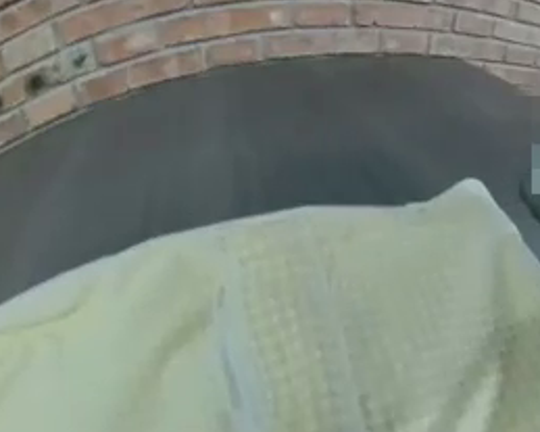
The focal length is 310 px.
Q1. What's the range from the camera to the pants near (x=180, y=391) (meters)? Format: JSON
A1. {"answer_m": 0.15}

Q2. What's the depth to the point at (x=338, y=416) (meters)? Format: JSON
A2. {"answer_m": 0.12}

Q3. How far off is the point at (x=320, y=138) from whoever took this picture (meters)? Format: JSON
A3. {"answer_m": 0.35}

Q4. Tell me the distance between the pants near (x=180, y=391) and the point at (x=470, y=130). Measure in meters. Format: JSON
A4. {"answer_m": 0.39}

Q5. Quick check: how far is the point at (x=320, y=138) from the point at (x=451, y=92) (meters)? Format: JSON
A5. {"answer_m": 0.28}

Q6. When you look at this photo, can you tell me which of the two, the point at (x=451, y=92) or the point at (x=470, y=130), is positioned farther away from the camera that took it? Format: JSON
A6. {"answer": "point at (x=451, y=92)"}

